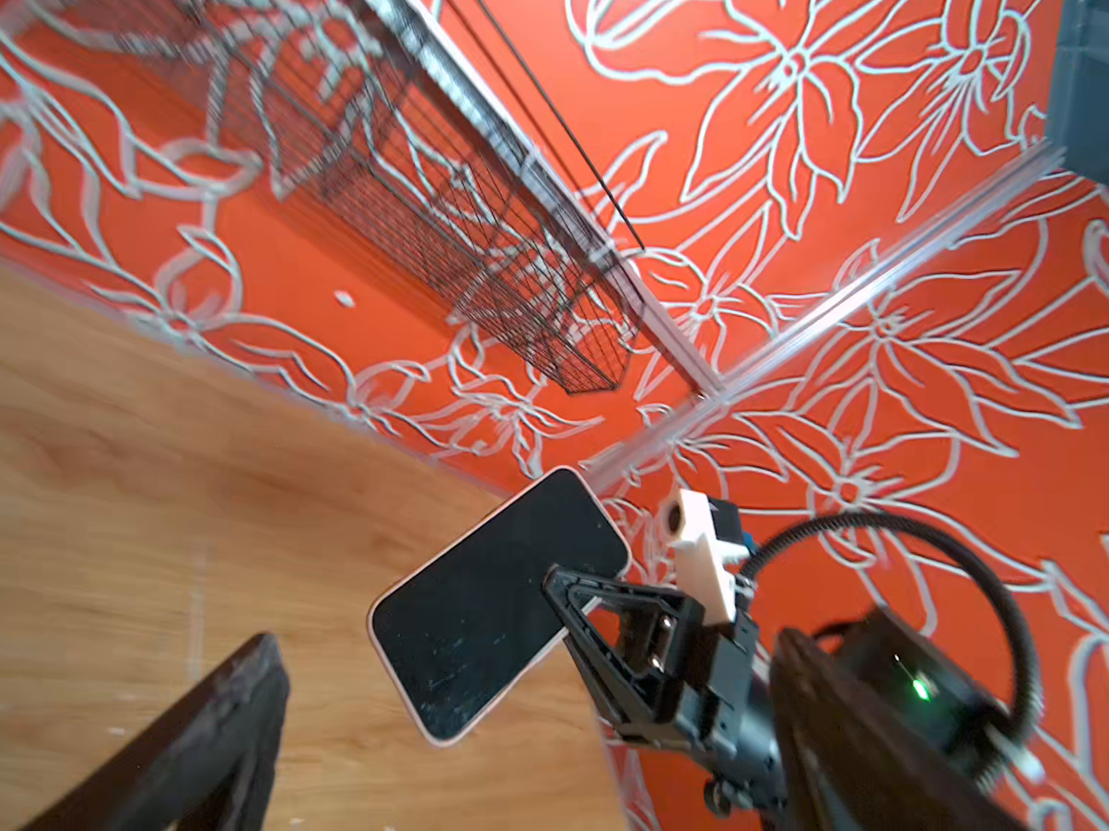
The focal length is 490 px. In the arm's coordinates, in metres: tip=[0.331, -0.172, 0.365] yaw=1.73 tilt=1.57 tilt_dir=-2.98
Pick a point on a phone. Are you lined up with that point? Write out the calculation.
Phone: pixel (461, 626)
Where the gripper would land if it went straight down: below the picture
Gap right in the picture ≈ 0.079 m
Gap up in the picture ≈ 0.113 m
Picture right, in the arm's axes = (cos(yaw), sin(yaw)) = (cos(1.73), sin(1.73)) = (-0.159, 0.987)
Picture up, in the arm's axes = (-sin(yaw), cos(yaw)) = (-0.987, -0.159)
Move = gap right × picture right + gap up × picture up = 0.079 × (-0.159, 0.987) + 0.113 × (-0.987, -0.159) = (-0.124, 0.060) m
Goal = tip + move = (0.331, -0.172) + (-0.124, 0.060) = (0.207, -0.112) m
Length of the move = √((-0.124)² + 0.060²) = 0.138 m
Lined up (within 0.02 m)? 0.138 ≥ 0.02, so no
